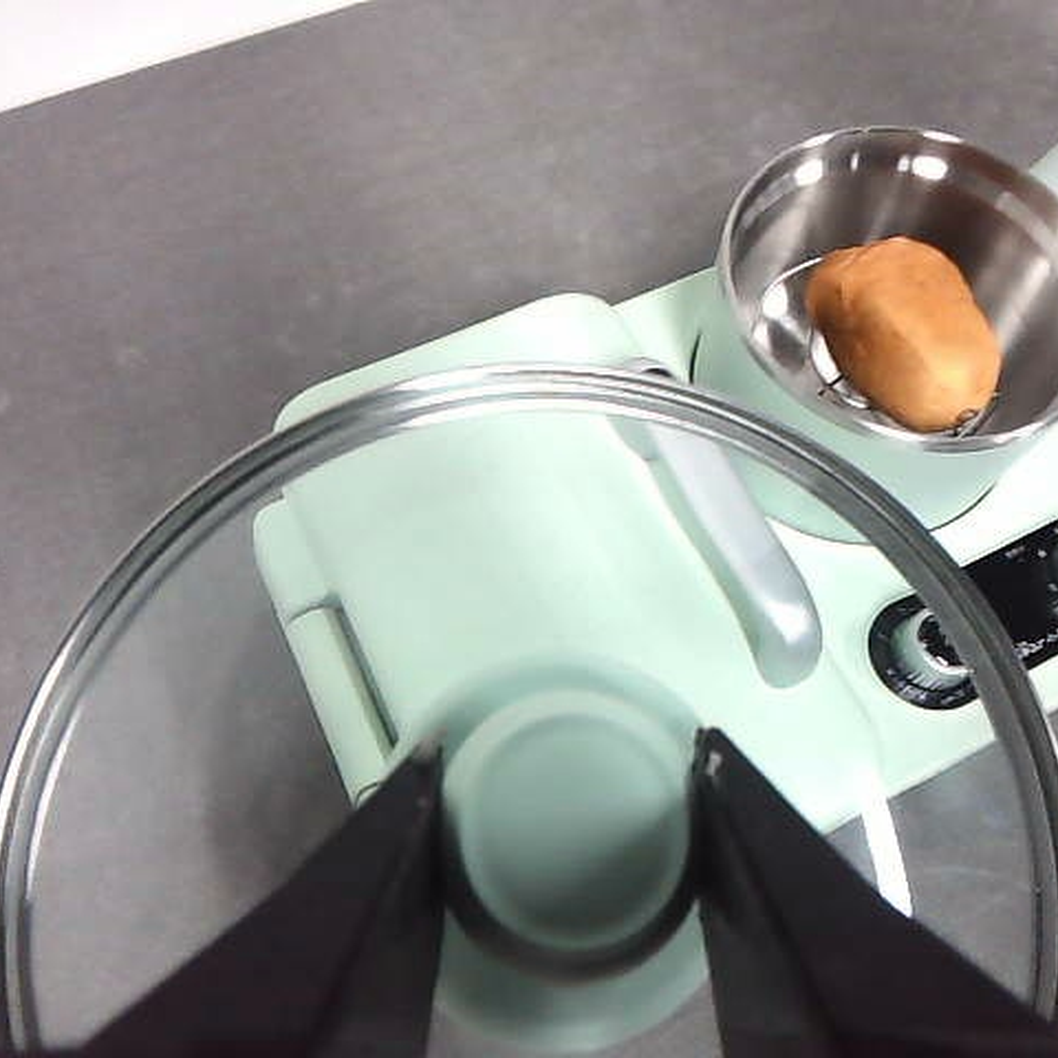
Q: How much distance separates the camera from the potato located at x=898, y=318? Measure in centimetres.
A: Approximately 39.7 cm
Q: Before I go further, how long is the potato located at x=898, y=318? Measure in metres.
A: Approximately 0.084 m
